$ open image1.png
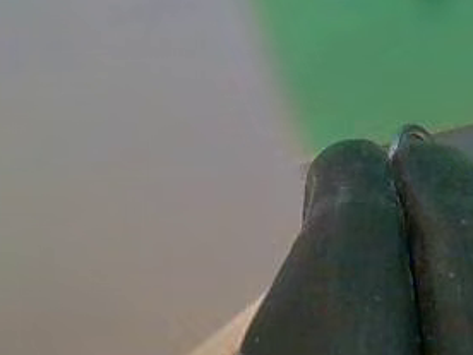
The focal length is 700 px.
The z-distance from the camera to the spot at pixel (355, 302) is 62 millimeters.
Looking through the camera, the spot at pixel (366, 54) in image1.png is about 390 millimeters away.
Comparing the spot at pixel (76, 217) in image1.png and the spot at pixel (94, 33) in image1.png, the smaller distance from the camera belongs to the spot at pixel (94, 33) in image1.png.
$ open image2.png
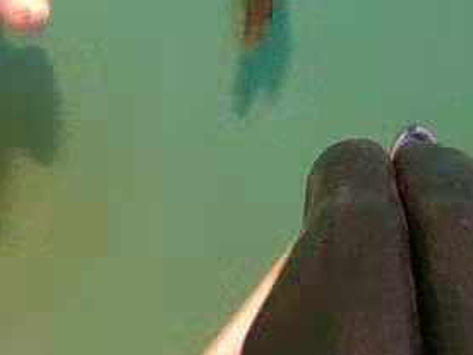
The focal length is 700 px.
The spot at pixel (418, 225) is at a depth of 75 millimeters.
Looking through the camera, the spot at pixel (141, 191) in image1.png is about 484 millimeters away.
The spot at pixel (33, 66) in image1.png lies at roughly 429 millimeters from the camera.
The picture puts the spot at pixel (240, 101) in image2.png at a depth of 249 millimeters.
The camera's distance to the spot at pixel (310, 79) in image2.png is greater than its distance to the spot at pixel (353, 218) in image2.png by 177 millimeters.
